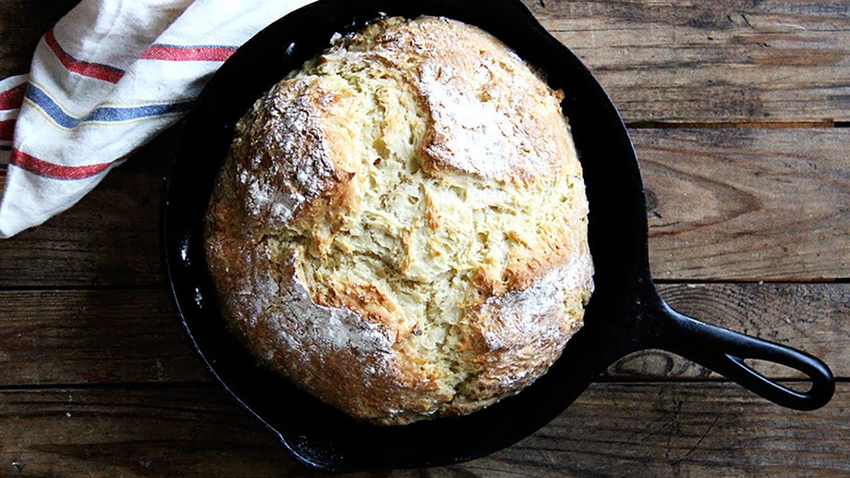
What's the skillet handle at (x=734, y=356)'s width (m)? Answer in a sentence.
The width across the skillet handle at (x=734, y=356) works out to 0.028 m.

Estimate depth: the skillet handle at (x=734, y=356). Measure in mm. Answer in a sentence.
The camera is separated from the skillet handle at (x=734, y=356) by 706 mm.

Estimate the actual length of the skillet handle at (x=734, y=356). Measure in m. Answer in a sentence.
The estimated length of the skillet handle at (x=734, y=356) is 0.116 m.

